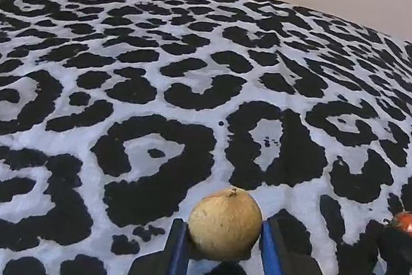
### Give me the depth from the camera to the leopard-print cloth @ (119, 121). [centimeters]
20.1 centimetres

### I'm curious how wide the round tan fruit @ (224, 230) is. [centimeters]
2.5 centimetres

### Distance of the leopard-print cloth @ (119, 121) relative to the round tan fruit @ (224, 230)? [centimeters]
11.8 centimetres

